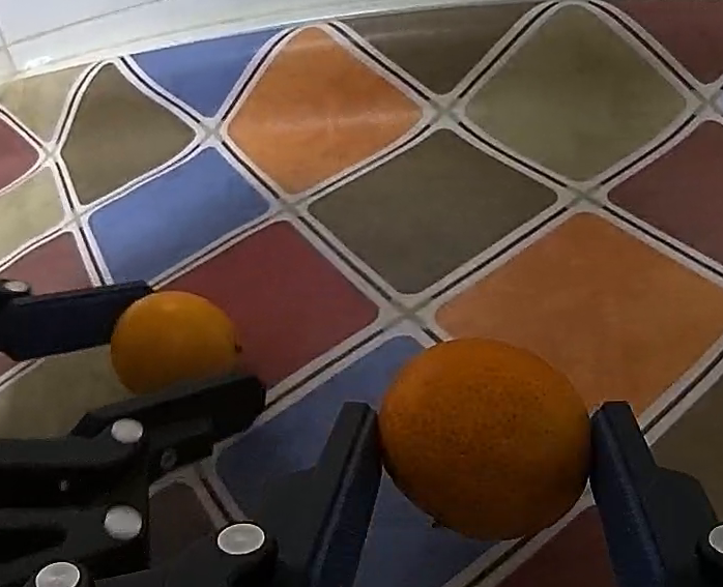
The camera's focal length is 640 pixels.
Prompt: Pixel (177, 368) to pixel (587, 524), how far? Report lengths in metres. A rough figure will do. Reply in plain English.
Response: The vector from pixel (177, 368) to pixel (587, 524) has a length of 0.11 metres.

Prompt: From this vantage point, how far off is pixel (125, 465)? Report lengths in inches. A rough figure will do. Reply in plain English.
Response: The camera is separated from pixel (125, 465) by 5 inches.

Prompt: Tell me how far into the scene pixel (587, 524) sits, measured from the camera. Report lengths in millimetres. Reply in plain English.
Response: The z-distance from the camera to pixel (587, 524) is 135 millimetres.

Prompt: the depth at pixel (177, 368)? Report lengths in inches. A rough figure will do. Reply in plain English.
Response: Measured from the camera, pixel (177, 368) is 7 inches away.

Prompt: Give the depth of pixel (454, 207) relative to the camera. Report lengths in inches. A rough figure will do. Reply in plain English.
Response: Relative to the camera, pixel (454, 207) sits at a depth of 9 inches.

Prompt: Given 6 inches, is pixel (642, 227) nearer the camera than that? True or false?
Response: False.

